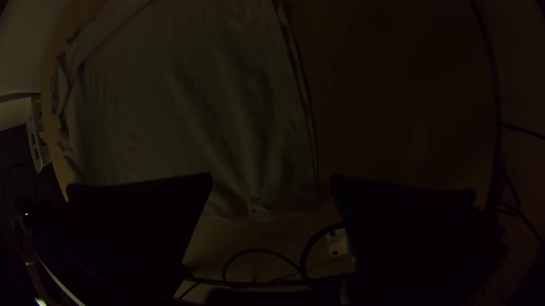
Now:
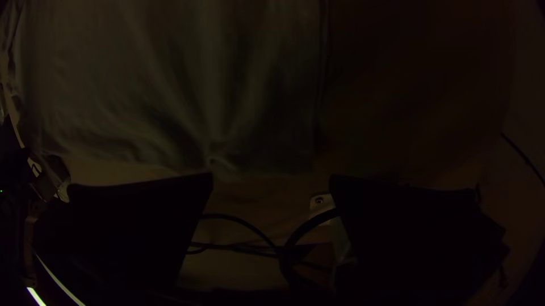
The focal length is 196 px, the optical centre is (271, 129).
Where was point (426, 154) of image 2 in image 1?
[412, 184]
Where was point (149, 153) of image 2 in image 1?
[208, 208]
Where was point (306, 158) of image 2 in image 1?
[314, 203]
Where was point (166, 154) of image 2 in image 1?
[220, 208]
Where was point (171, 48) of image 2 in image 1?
[221, 142]
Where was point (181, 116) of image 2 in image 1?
[231, 183]
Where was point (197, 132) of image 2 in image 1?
[242, 192]
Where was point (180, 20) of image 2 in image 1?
[224, 125]
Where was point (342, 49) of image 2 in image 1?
[322, 130]
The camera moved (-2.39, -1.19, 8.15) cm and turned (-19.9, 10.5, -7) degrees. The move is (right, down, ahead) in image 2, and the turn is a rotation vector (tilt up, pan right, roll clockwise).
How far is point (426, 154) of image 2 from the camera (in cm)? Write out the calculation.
Same point in image 1: (412, 184)
Lens distortion: too large to triangulate
Estimated depth ≈ 14.8 cm
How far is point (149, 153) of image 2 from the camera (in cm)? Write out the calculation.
Same point in image 1: (208, 208)
Lens distortion: too large to triangulate
Estimated depth ≈ 14.9 cm
